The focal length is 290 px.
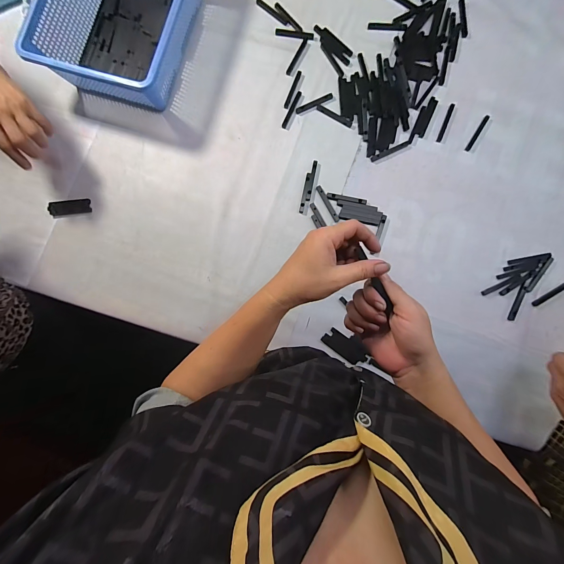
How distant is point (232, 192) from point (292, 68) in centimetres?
27.5

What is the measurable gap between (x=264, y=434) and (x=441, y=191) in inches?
21.27

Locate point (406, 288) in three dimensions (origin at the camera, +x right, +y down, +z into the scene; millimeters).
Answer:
(232, 11, 547)

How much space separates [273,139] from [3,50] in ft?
2.002

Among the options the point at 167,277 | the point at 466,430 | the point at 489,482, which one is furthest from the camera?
the point at 167,277

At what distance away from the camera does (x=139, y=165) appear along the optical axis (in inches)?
22.53

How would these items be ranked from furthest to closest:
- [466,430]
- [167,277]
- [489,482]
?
[167,277] > [466,430] > [489,482]

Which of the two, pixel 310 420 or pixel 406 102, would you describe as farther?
pixel 406 102

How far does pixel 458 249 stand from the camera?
549mm

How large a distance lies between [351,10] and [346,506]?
31.89 inches

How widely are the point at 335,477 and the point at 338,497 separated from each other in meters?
0.029

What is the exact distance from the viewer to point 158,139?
1.903ft

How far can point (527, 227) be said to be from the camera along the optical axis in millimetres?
552

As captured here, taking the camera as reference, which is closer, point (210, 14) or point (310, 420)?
point (310, 420)

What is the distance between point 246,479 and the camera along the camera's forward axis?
0.681ft

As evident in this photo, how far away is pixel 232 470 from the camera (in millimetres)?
208

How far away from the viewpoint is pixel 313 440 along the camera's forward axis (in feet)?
0.811

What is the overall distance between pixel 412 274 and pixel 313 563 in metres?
0.470

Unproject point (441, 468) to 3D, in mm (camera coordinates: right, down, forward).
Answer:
(119, 139, 220)

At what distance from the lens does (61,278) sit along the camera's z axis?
1.832ft

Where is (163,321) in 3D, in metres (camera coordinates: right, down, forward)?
(-0.216, 0.071, 0.533)

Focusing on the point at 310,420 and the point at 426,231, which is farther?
the point at 426,231

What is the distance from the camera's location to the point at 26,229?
564 millimetres
